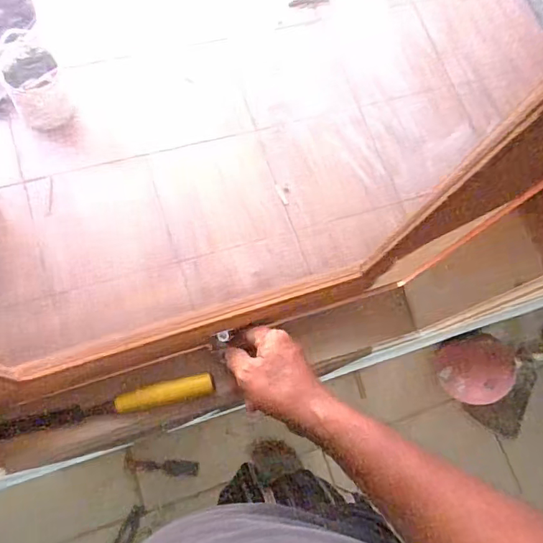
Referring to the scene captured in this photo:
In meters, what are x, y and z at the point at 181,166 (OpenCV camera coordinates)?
(-0.306, -0.354, 1.676)

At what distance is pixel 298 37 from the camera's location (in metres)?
1.963

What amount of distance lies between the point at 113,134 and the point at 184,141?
0.243 m

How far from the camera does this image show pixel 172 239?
1.608 m

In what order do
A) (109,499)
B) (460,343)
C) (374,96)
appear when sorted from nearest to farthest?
(109,499)
(460,343)
(374,96)

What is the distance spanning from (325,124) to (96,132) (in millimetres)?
789

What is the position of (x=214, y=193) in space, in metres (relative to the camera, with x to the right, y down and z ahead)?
(-0.194, -0.263, 1.692)

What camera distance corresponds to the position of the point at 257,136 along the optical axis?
1.778 metres

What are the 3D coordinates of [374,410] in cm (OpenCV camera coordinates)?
(29.7, 40.3, 144.0)

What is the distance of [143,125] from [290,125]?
0.513m

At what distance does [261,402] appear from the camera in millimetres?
469

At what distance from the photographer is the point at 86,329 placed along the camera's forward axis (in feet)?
4.843

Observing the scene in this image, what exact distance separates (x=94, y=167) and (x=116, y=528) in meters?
1.098

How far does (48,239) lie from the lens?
1546mm

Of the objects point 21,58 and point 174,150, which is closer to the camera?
point 21,58

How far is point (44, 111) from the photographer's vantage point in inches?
61.64

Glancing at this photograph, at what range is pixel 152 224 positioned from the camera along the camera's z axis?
160.4 cm

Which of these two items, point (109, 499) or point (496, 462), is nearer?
point (109, 499)

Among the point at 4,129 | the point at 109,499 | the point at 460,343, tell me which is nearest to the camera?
the point at 109,499

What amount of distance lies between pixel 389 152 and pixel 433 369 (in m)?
0.810

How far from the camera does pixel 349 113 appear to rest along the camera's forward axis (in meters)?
1.781

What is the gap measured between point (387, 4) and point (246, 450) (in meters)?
1.857
